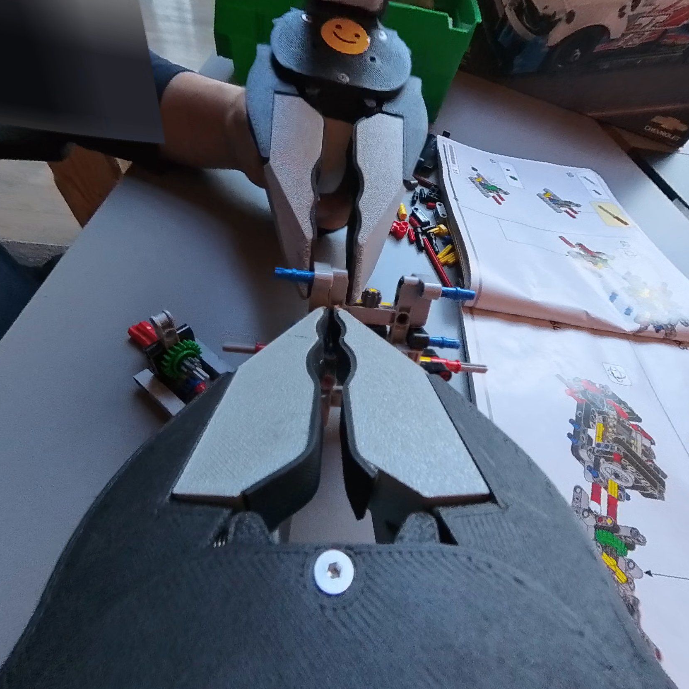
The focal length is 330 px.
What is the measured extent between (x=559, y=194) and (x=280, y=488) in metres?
0.43

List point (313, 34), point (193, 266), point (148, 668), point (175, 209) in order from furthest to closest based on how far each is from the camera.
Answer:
point (175, 209), point (193, 266), point (313, 34), point (148, 668)

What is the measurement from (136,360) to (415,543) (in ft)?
0.63

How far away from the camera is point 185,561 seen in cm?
5.0

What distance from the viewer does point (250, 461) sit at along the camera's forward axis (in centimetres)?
7.0

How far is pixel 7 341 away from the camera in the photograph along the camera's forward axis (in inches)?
7.35

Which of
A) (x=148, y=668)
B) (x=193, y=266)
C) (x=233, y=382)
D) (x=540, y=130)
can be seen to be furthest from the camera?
(x=540, y=130)

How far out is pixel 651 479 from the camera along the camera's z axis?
19.2cm

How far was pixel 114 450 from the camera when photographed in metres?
0.16

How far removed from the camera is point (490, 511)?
0.209 feet

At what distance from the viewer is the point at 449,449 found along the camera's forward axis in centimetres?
7.5

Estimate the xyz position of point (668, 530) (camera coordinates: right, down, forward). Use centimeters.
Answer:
(16.4, 9.5, 17.8)

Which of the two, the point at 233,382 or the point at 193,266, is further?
the point at 193,266

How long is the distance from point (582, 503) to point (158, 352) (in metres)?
0.23

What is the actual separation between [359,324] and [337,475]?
0.09 m

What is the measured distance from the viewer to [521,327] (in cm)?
24.6

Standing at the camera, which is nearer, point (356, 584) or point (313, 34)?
point (356, 584)

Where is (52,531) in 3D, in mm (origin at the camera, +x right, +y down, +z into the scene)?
(-128, 82, 141)

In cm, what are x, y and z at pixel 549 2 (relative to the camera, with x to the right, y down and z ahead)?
(28.3, -47.6, 47.5)

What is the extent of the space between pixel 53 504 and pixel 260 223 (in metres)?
0.23

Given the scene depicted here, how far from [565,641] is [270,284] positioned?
0.23 metres

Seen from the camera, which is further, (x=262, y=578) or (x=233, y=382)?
(x=233, y=382)

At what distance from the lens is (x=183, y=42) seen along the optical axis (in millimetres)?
2397
